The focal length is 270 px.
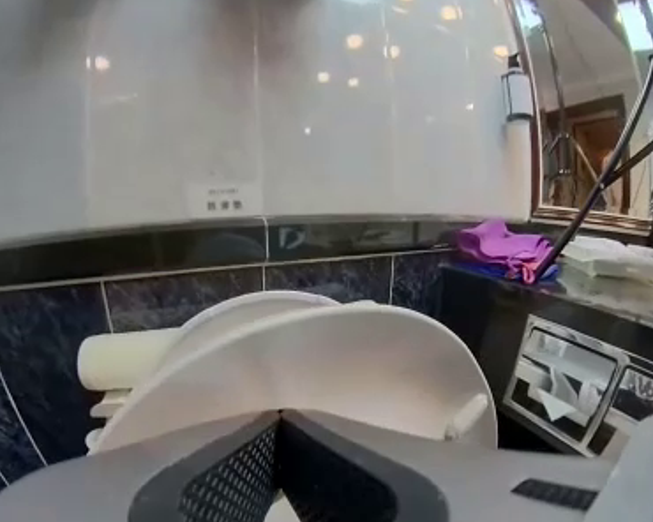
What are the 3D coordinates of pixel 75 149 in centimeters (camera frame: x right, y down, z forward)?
(-31.8, -15.5, 24.1)

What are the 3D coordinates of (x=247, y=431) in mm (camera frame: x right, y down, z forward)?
(-27, 63, 84)

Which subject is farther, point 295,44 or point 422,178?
point 422,178

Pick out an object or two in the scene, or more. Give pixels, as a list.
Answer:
- seat (318, 358)

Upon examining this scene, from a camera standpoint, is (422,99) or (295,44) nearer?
(295,44)

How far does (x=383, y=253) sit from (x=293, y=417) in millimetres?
393

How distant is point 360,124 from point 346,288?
0.27 meters

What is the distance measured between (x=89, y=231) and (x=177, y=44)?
11.25 inches

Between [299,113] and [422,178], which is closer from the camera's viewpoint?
[299,113]

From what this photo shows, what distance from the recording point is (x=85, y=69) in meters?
0.23

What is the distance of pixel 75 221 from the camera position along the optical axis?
256mm

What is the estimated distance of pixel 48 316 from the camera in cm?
25.0

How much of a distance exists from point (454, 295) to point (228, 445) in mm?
523

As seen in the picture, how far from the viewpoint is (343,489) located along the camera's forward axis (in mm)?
68

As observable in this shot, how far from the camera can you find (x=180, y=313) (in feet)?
1.10

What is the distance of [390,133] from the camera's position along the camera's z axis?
434mm

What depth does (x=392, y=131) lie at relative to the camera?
1.427 feet

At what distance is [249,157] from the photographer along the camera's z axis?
0.34 m
